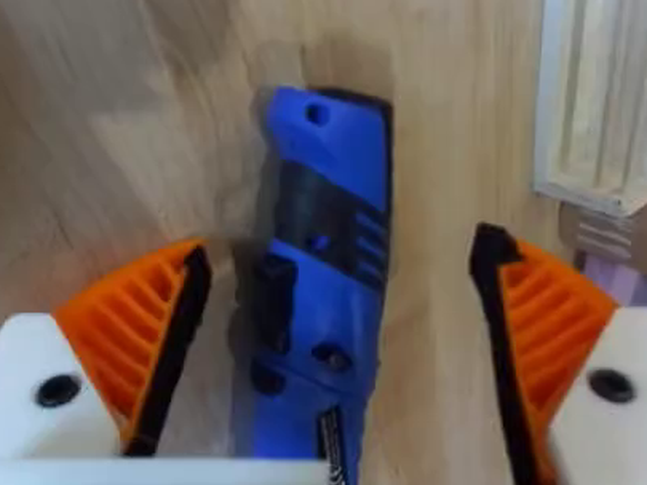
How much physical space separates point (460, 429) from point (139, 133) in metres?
0.270

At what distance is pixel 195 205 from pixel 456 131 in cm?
12.7

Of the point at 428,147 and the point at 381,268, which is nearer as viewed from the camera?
the point at 381,268

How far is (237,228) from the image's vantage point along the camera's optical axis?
206 mm

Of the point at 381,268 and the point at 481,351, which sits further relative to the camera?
the point at 481,351

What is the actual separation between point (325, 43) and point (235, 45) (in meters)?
0.035

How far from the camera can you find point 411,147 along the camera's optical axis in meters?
0.247

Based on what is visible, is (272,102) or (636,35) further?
(636,35)

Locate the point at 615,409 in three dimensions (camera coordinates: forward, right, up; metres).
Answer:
(0.107, 0.053, -0.030)

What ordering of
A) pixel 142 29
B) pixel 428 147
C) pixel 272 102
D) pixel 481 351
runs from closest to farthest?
pixel 142 29, pixel 272 102, pixel 428 147, pixel 481 351

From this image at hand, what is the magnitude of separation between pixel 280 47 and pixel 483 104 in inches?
4.45

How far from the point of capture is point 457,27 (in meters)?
0.240

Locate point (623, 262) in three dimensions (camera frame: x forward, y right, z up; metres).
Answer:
(0.331, 0.169, -0.011)

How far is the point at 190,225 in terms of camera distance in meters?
0.194

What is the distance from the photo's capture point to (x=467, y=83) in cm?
25.5

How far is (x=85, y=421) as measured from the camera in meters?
0.131

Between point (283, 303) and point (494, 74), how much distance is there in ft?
0.488

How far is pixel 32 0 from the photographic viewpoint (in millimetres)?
145

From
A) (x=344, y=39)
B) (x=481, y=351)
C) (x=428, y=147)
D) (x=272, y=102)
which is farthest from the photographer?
(x=481, y=351)

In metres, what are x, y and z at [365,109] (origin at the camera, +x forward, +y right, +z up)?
(0.183, 0.013, 0.042)

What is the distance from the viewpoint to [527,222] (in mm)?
321

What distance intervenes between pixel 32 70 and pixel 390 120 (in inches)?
4.25

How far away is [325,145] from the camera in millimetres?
182
